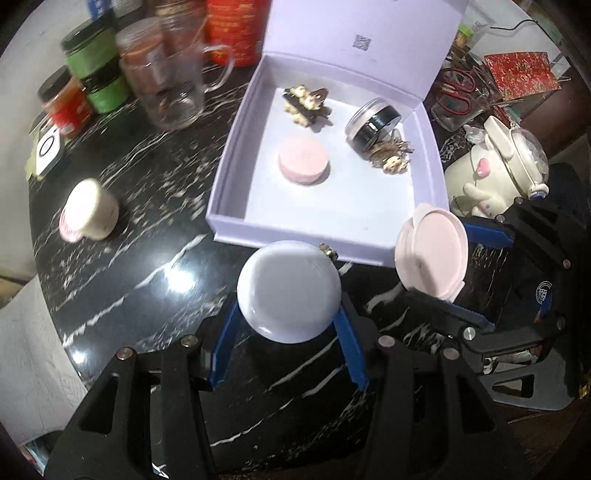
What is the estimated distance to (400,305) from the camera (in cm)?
20.5

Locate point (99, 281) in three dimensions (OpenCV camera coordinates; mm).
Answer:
(-188, 41, 164)

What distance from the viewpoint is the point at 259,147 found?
8.66 inches

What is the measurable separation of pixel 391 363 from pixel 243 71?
13.62 inches

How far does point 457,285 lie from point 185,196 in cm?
23.7

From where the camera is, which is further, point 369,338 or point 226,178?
point 226,178

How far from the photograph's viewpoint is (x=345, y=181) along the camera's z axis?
8.90 inches

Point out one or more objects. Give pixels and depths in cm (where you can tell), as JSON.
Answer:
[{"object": "glass mug", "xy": [168, 94]}, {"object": "bunny teapot", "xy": [499, 163]}, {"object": "black marble worktop", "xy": [148, 222], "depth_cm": 18.7}, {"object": "cream jar", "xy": [91, 212]}, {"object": "gold clip", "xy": [392, 155], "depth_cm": 22.4}, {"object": "round white case", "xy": [289, 291], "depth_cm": 10.4}]

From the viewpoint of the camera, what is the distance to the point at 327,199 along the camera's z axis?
0.715ft

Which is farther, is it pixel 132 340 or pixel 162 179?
pixel 162 179

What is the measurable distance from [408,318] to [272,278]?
0.174 metres

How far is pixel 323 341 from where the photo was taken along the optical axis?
18.7 cm

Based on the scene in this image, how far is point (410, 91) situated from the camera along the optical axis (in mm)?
209

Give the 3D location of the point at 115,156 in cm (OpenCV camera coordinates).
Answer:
(-20.2, -9.8, 19.5)

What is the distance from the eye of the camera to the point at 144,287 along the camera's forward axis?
6.82 inches

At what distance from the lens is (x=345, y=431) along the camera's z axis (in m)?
0.166

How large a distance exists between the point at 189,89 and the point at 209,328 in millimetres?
207
